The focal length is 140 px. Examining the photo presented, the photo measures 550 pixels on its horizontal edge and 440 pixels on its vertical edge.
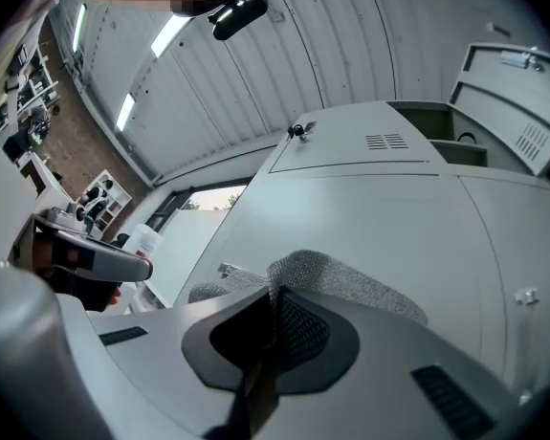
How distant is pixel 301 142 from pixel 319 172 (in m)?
0.150

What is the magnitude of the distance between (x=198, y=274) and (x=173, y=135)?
3123mm

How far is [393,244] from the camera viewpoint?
0.101 metres

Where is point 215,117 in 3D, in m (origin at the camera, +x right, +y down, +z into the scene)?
(-0.844, -1.441, 1.686)

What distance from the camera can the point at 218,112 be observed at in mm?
1620

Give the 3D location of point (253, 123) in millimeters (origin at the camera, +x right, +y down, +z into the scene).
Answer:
(-277, -1236, 1635)

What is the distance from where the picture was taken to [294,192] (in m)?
0.194

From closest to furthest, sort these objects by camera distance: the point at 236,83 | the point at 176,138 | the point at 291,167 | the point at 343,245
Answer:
the point at 343,245 < the point at 291,167 < the point at 236,83 < the point at 176,138

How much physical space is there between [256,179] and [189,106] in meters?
2.435

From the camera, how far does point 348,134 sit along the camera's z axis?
0.252 m

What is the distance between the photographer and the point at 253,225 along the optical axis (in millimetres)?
183

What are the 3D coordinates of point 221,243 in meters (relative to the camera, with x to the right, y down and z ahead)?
(-0.070, 0.031, 0.183)

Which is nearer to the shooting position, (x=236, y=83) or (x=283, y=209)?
(x=283, y=209)

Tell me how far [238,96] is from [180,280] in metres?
2.142

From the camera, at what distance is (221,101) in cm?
148.9

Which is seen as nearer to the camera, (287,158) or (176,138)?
(287,158)

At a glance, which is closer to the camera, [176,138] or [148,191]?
[176,138]

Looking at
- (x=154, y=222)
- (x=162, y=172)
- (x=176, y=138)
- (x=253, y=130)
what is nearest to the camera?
(x=253, y=130)

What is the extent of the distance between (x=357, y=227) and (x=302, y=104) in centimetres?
171.6

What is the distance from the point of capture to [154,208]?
285.3 cm

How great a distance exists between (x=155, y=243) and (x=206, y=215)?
31.20 inches

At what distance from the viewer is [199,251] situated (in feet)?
4.484

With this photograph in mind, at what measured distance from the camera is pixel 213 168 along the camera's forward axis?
215.9 cm
